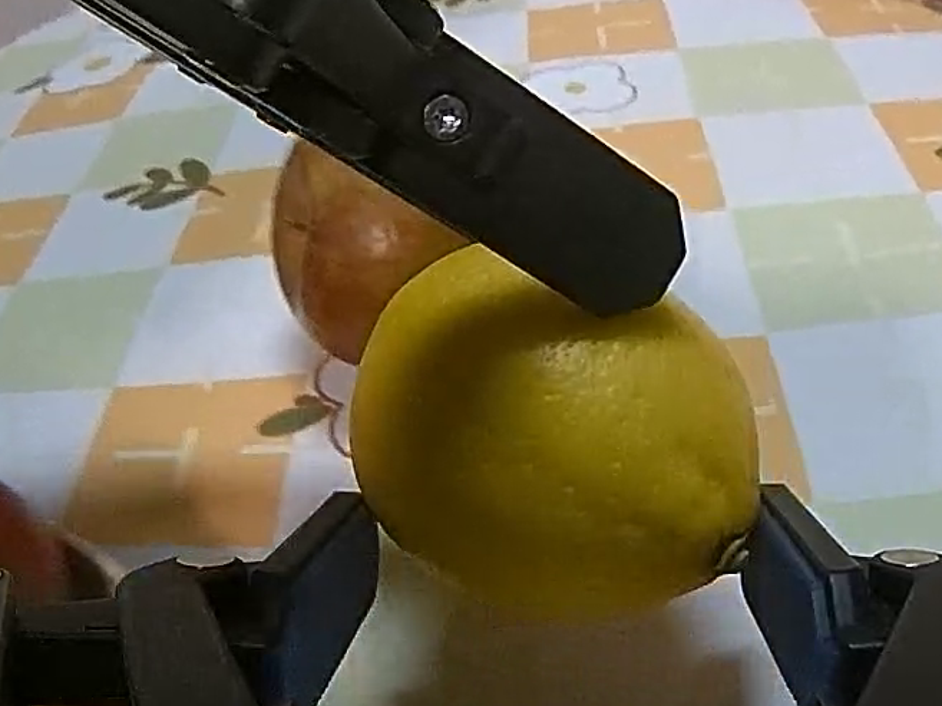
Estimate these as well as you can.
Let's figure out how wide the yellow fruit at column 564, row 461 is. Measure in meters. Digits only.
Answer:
0.053
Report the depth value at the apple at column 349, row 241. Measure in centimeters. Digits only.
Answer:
22.4
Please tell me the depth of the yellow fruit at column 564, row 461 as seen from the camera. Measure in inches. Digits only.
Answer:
4.9
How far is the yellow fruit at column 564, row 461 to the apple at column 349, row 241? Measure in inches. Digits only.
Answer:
4.4
